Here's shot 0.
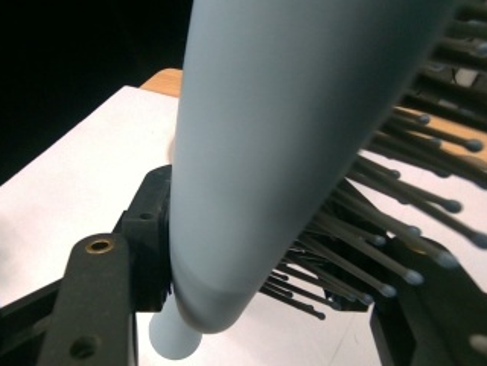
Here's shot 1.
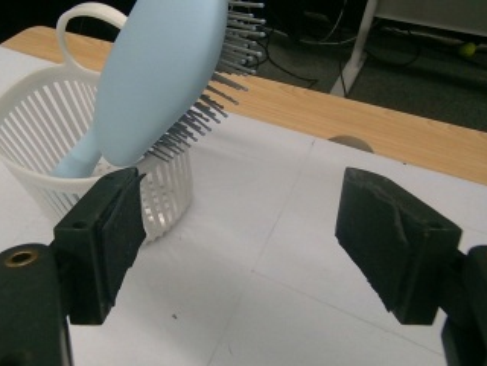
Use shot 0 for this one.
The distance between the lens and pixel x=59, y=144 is 20.8 inches.
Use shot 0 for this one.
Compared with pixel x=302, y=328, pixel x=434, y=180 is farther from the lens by 2.7 inches.
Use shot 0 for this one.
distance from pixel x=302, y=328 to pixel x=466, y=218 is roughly 6.8 inches
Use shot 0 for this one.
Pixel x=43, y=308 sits 2.4 inches from the camera.
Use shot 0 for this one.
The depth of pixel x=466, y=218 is 12.0 inches.
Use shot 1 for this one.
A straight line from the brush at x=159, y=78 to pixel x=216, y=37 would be 1.2 inches long.
